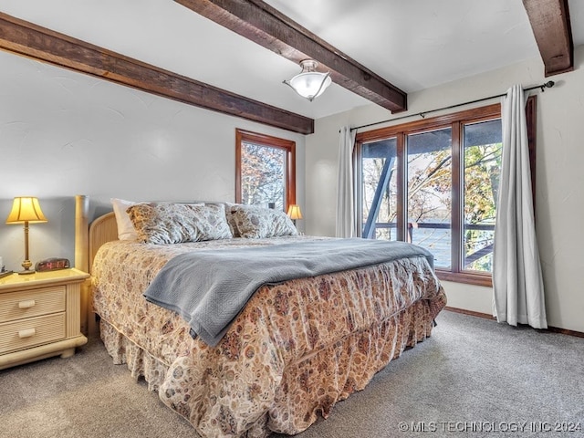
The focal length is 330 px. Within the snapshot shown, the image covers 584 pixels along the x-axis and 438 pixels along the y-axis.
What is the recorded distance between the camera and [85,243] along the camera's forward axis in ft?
8.78

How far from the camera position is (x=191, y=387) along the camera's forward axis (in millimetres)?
1380

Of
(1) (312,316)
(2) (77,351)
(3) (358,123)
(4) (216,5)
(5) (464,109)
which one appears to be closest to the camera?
(1) (312,316)

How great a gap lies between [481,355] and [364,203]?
2.31m

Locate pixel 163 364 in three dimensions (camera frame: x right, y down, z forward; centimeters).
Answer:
(-66, 75, 168)

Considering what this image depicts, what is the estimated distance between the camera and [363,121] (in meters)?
4.18

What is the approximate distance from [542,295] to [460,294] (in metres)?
0.73

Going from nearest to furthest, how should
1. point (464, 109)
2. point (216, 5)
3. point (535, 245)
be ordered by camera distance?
point (216, 5) < point (535, 245) < point (464, 109)

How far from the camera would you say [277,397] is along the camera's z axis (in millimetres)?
1473

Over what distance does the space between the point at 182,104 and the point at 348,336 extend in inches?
113

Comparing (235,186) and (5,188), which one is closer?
(5,188)

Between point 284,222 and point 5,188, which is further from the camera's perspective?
point 284,222

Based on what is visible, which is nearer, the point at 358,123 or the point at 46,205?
the point at 46,205

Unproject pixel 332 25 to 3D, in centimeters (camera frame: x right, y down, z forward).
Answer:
(29, -139, 236)

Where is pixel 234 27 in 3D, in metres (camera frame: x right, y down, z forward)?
(-0.36, -1.22, 2.10)

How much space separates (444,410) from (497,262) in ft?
5.99

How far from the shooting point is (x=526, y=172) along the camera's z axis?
286 centimetres

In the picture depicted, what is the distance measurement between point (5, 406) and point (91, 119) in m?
2.18

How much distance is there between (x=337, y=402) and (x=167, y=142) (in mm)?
2817

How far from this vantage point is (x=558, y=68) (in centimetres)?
275

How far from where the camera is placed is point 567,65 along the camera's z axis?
2.68 m

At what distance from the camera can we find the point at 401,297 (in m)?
2.20

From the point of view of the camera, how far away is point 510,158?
2959mm
